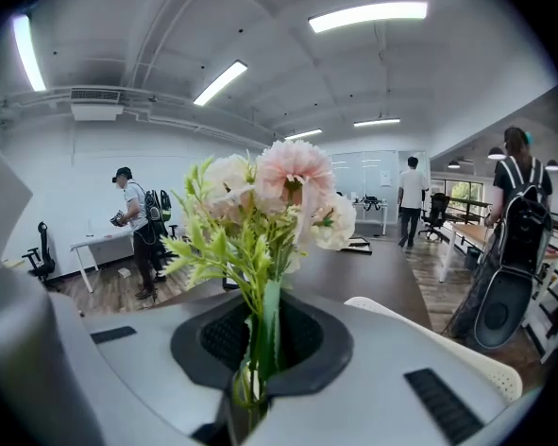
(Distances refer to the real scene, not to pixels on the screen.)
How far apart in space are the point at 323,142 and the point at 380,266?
16.752 ft

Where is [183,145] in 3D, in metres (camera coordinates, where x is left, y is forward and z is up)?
(2.340, 2.831, 1.913)

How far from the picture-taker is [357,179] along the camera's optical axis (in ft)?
13.75

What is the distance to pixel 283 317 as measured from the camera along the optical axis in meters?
0.09

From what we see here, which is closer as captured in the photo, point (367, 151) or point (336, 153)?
point (367, 151)

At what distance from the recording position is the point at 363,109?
3.21m

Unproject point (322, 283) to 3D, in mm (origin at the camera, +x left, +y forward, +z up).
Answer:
(-174, 538, -238)

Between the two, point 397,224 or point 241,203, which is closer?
point 241,203

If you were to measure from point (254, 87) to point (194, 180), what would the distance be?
416.3cm

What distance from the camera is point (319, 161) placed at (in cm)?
10.1

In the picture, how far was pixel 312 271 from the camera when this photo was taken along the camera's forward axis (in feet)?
2.05

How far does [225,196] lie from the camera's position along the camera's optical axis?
93 millimetres

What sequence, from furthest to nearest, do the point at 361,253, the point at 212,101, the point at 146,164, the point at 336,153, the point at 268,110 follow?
the point at 336,153 > the point at 268,110 > the point at 212,101 > the point at 146,164 > the point at 361,253

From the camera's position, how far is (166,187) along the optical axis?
265.4cm

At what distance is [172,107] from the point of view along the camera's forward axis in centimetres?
217.8

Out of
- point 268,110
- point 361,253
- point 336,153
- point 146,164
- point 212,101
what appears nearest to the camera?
point 361,253

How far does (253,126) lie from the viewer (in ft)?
13.56

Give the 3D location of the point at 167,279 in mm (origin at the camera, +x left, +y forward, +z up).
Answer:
(1674, 1732, -872)

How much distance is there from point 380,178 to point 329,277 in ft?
15.12

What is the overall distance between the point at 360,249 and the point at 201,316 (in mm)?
887

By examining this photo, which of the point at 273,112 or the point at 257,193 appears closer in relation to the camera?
the point at 257,193

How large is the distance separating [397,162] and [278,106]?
3.91m

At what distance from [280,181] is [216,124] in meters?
4.37
